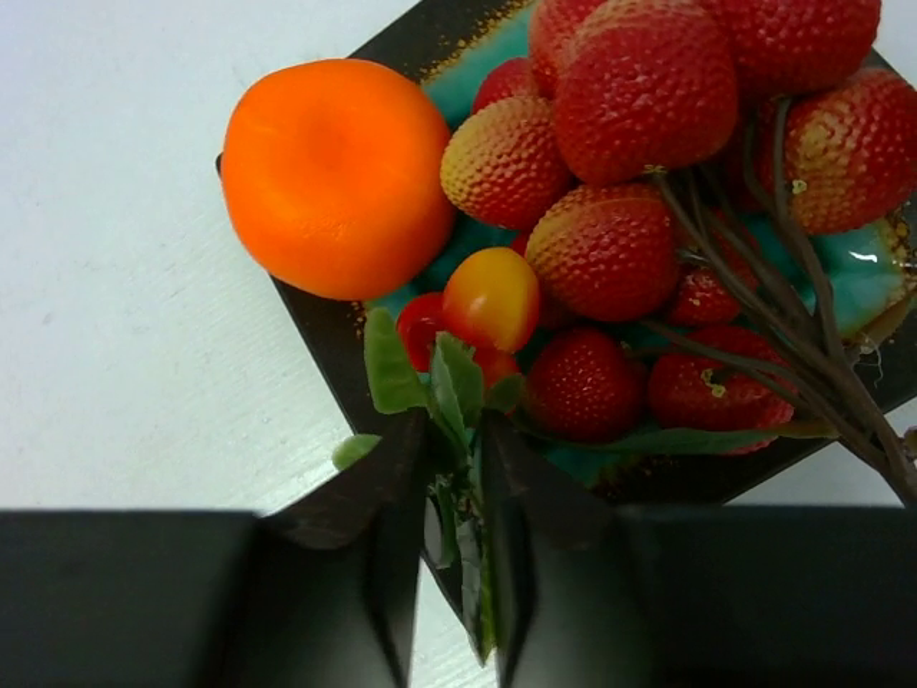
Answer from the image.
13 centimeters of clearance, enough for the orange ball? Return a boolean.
True

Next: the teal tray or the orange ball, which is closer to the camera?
The orange ball

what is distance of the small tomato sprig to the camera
14.0 centimeters

